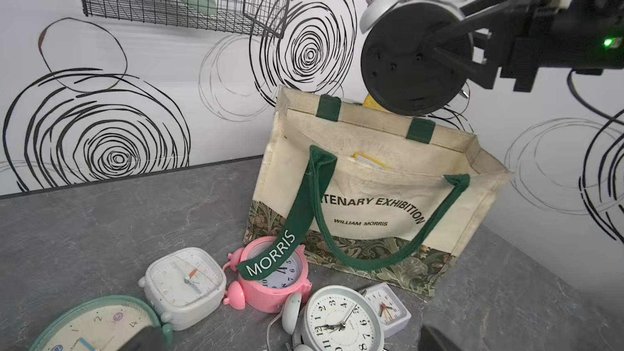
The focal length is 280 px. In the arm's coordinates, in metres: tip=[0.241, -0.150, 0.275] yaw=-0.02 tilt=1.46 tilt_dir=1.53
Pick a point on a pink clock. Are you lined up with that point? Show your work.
Pink clock: at (274, 284)
Where the gripper would land if lowered vertically: below the picture
Gap right in the picture ≈ 0.027 m
Gap up in the picture ≈ 0.206 m
Picture right, in the arm's axes = (cos(yaw), sin(yaw)) = (cos(-0.02), sin(-0.02)) = (1.000, -0.020)
Picture up, in the arm's axes = (-sin(yaw), cos(yaw)) = (0.020, 1.000)
Move = gap right · picture right + gap up · picture up = 0.027 · (1.000, -0.020) + 0.206 · (0.020, 1.000) = (0.031, 0.205) m
Target = tip + move = (0.241, -0.150) + (0.031, 0.205) = (0.272, 0.055) m
Length of the move = √(0.031² + 0.205²) = 0.207 m
Lined up (within 0.02 m)? 0.207 ≥ 0.02, so no
